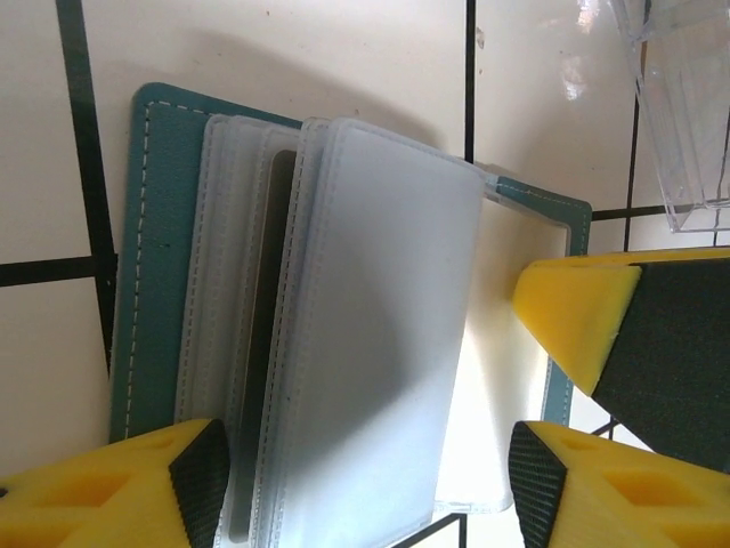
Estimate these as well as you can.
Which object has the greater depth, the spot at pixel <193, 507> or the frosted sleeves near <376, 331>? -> frosted sleeves near <376, 331>
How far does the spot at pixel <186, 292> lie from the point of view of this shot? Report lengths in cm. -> 9.3
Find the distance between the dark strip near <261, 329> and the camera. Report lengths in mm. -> 97
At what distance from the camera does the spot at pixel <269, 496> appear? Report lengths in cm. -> 9.4
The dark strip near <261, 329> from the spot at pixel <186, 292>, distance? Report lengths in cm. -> 1.7
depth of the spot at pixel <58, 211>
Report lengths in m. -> 0.081
